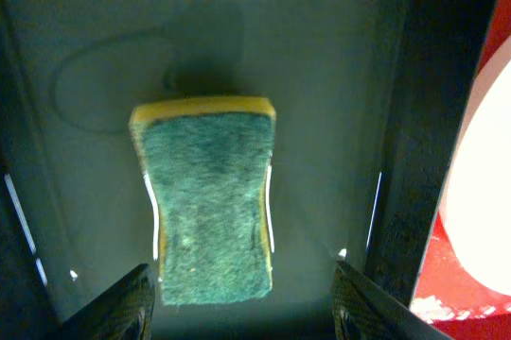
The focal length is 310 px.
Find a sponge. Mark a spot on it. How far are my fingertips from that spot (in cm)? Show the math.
Where the fingertips would meet: pixel (241, 279), depth: about 9.5 cm
Sponge: pixel (202, 137), depth: about 11.5 cm
Ahead = object depth - fingertip depth = 11.5 - 9.5 = 2.0 cm
Right of the fingertips: about -1.5 cm
Down from the fingertips: about -4.6 cm
Total distance = sqrt(ahead^2 + right^2 + down^2) = sqrt(2.0^2 + (-1.5)^2 + (-4.6)^2) = 5.2 cm
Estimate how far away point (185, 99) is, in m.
0.131
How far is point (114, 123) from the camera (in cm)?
13.3
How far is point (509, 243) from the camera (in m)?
0.184
